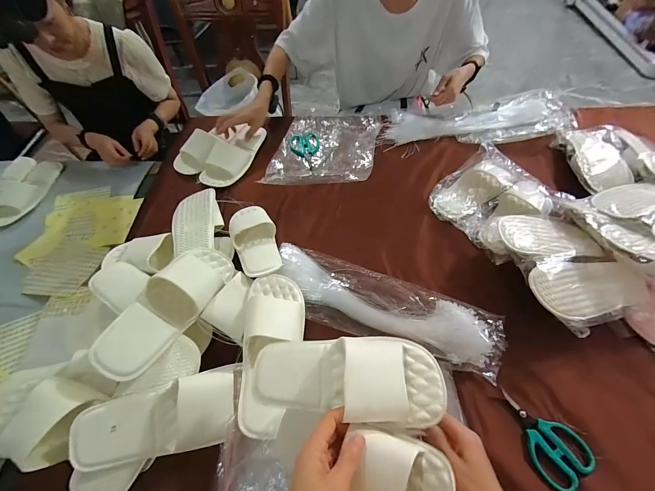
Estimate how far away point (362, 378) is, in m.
0.338
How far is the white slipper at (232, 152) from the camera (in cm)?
81.6
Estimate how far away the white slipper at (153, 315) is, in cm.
52.6
